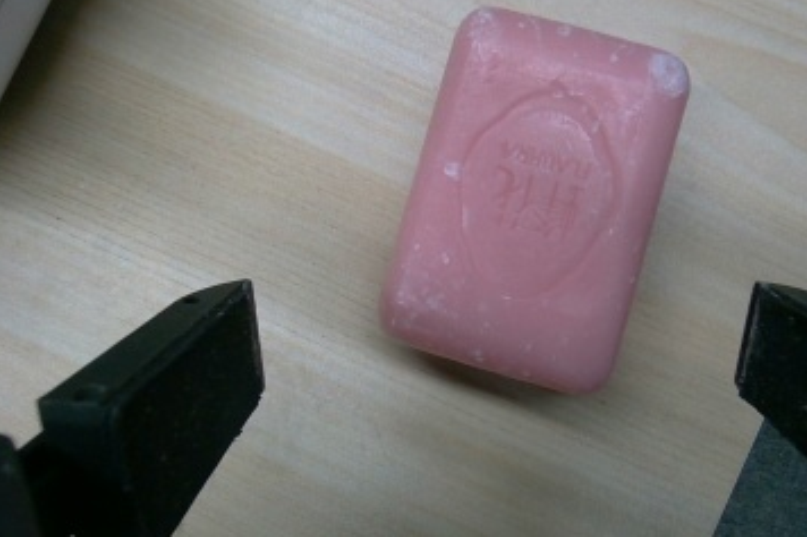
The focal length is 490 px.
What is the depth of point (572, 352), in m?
0.10
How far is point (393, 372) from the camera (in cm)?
13.3
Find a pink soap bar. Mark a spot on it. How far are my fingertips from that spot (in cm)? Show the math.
Where the fingertips would meet: pixel (493, 293), depth ≈ 11.2 cm
Pink soap bar: pixel (549, 139), depth ≈ 10.2 cm
Ahead = object depth − fingertip depth = 10.2 − 11.2 = -1.0 cm
Right of the fingertips ≈ 1.1 cm
Down from the fingertips ≈ -3.3 cm
Distance = √(ahead² + right² + down²) = √((-1.0)² + 1.1² + (-3.3)²) = 3.6 cm
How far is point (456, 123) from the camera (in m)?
0.10
